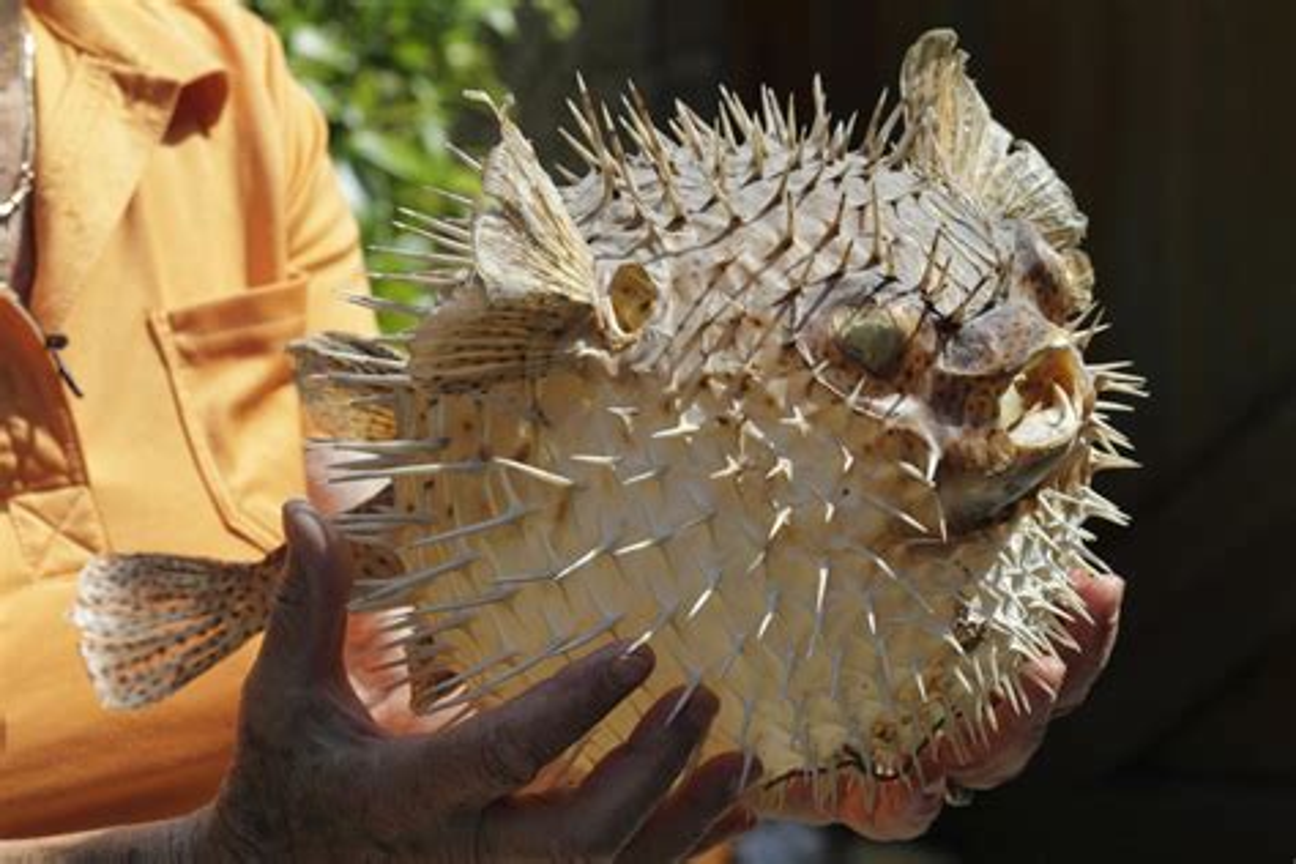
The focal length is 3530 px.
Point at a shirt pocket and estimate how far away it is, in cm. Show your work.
Pixel: (239, 400)
Edge pixels: (228, 296), (258, 545)
Size in pixels = √((258 - 228)² + (545 - 296)²) = 251 px
True size ≈ 12.8 cm
Depth = focal length × true size / size in pixels = 3530 × 12.8 / 251 = 180.0 cm
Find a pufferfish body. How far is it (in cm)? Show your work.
Pixel: (725, 427)
Edge pixels: (86, 583), (1086, 345)
Size in pixels = √((1086 - 86)² + (583 - 345)²) = 1028 px
True size ≈ 40.1 cm
Depth = focal length × true size / size in pixels = 3530 × 40.1 / 1028 = 137.7 cm
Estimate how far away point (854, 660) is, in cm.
137.7
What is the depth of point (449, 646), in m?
1.437
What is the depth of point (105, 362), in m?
1.763
